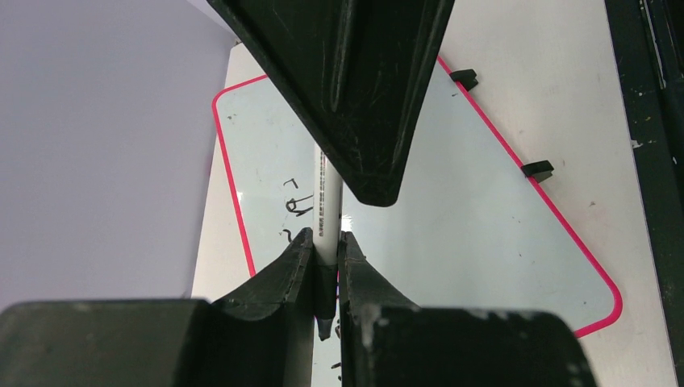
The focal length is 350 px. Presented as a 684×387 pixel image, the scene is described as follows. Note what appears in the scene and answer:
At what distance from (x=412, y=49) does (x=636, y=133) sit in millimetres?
360

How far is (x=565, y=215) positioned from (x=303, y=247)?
1.095 ft

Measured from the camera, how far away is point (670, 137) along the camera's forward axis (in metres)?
0.318

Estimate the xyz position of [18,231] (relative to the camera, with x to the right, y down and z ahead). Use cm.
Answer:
(-45.5, 4.8, 48.8)

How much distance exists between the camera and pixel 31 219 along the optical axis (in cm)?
50.1

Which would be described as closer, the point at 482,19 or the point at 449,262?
the point at 449,262

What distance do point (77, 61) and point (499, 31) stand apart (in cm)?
64.8

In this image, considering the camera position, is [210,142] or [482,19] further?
[210,142]

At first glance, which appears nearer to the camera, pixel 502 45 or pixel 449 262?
pixel 449 262

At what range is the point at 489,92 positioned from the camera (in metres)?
0.430

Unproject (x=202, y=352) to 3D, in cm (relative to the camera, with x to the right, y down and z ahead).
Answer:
(-1.3, 1.5, 3.3)

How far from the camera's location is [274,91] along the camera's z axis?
0.454m

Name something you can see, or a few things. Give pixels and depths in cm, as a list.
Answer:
- white marker (327, 214): 11.7 cm

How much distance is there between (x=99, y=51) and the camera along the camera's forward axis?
595 millimetres

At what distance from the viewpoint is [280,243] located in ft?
1.152

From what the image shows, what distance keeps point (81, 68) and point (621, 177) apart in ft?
2.505

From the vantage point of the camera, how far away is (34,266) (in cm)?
49.9

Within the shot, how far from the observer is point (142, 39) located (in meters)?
0.660
